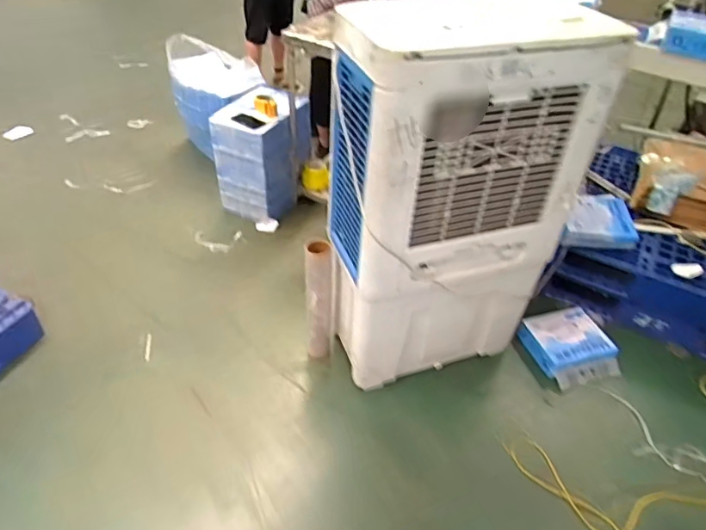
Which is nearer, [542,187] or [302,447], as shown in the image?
[542,187]

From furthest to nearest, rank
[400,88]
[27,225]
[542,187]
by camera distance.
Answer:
[27,225] → [542,187] → [400,88]

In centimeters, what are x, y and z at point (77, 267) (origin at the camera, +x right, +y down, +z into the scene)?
(-114.2, 0.7, 211.6)

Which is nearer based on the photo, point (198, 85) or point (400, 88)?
point (400, 88)

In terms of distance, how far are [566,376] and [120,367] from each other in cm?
158.0

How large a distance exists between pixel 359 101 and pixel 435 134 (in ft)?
0.652

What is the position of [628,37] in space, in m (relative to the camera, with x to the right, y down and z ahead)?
(0.673, -0.556, 1.211)

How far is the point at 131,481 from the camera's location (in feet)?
4.881

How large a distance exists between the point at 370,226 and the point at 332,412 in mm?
721

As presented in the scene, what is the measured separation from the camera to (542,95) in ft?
3.935

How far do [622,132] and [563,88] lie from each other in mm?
1443

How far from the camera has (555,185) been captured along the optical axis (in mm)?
1412

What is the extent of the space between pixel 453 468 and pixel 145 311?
1.243 metres

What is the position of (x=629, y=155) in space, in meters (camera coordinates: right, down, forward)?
(1.306, -0.519, 2.360)

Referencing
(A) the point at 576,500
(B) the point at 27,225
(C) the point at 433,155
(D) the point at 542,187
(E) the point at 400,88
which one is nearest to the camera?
(E) the point at 400,88

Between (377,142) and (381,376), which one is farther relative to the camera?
(381,376)

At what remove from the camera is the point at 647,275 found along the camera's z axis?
195.4cm

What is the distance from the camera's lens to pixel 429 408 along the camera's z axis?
1.742 meters

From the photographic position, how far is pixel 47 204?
2.503 meters

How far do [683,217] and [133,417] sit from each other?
228.8 centimetres

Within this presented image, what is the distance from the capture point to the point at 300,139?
94.82 inches

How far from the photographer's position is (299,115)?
2325mm

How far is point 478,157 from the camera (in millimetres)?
1258
